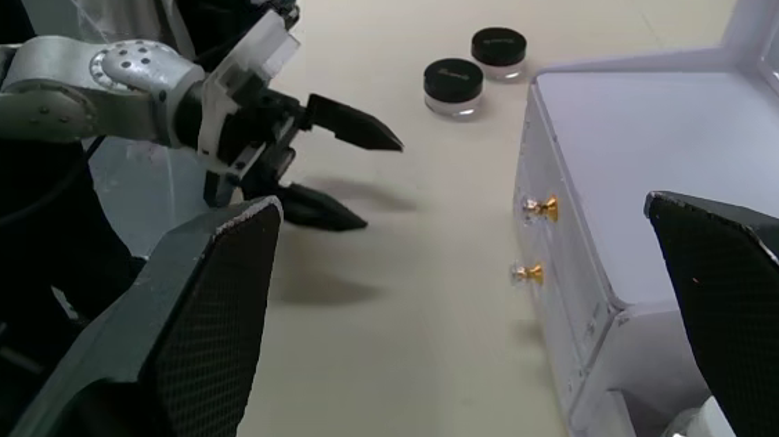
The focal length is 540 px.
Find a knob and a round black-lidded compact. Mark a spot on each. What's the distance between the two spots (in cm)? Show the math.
Knob: pixel (547, 209), depth ≈ 27.4 cm
Round black-lidded compact: pixel (451, 80), depth ≈ 47.4 cm
Gap in the image plane ≈ 10.2 cm
Depth gap = 47.4 − 27.4 = 20.0 cm
Total distance = √(gap in the image plane² + depth gap²) = √(10.2² + 20.0²) = 22.5 cm
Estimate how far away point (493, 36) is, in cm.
52.4
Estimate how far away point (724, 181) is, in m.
0.247
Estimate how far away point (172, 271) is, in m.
0.065
